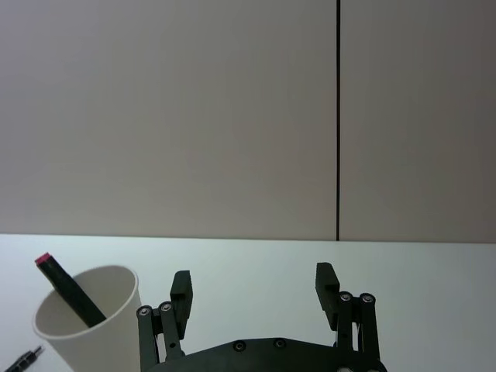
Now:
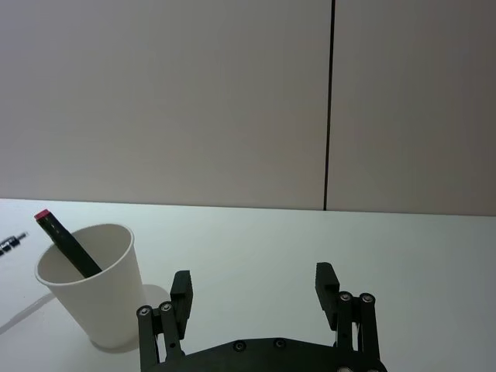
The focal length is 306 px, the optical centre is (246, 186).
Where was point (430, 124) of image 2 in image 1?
[443, 148]
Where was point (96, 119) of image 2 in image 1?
[101, 154]
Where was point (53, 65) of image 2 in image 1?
[59, 102]
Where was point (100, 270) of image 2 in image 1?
[104, 317]
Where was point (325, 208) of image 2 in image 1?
[337, 238]
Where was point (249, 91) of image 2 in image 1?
[254, 121]
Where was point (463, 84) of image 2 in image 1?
[475, 107]
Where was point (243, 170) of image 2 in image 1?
[251, 201]
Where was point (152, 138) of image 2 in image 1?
[157, 171]
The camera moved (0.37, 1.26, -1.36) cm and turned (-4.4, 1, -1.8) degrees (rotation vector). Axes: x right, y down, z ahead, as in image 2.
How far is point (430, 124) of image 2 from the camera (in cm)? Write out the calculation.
Match in image 1: (443, 148)
Lens distortion: small
With the camera's turn undone = (443, 148) rotated by (4.4, -1, 1.8) degrees = (439, 131)
Disparity in x = 439 - 430 = 9 px, too small to triangulate
Estimated depth ~ 40.8 cm
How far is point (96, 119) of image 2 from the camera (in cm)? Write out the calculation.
Match in image 1: (101, 154)
Lens distortion: small
With the camera's turn undone = (101, 154) rotated by (4.4, -1, 1.8) degrees = (94, 125)
Disparity in y = 125 - 119 = 6 px, too small to triangulate
Estimated depth ~ 49.6 cm
